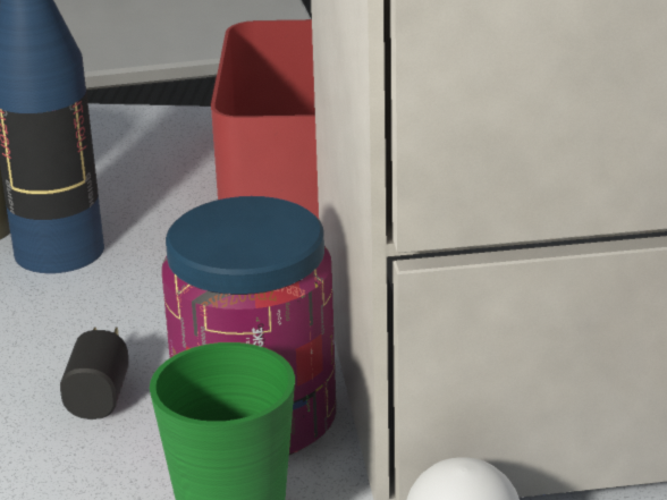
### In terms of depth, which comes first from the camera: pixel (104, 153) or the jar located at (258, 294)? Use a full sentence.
In the depth comparison of pixel (104, 153) and the jar located at (258, 294), the closer one is the jar located at (258, 294).

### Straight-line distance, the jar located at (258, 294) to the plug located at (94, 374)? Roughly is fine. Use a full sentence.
Measured in 3D, the distance from the jar located at (258, 294) to the plug located at (94, 374) is 0.13 meters.

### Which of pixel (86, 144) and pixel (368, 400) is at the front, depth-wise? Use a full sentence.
In the depth comparison of pixel (86, 144) and pixel (368, 400), the closer one is pixel (368, 400).

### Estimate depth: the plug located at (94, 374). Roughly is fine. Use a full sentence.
The range from the camera to the plug located at (94, 374) is 0.86 meters.

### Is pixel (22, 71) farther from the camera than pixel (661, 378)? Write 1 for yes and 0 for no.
1

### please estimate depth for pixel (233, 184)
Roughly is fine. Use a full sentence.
The depth at pixel (233, 184) is 1.04 meters.

